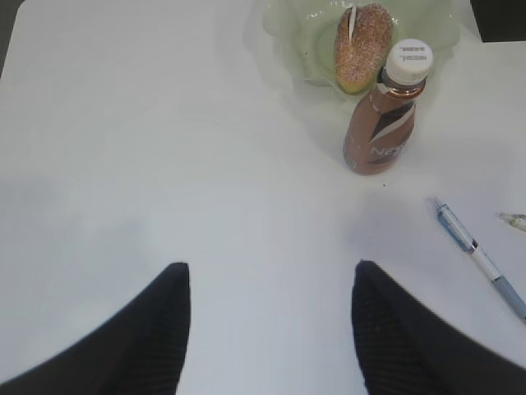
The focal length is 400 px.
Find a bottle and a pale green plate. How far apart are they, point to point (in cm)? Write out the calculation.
Bottle: pixel (382, 121), depth ≈ 34.8 cm
Pale green plate: pixel (304, 25), depth ≈ 51.4 cm
Difference in the image plane ≈ 15.6 cm
Depth difference = 51.4 - 34.8 = 16.6 cm
Straight-line distance = √(difference in the image plane² + depth difference²) = √(15.6² + 16.6²) = 22.8 cm
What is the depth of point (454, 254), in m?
0.402
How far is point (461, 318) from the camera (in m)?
0.379
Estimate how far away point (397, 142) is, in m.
0.370
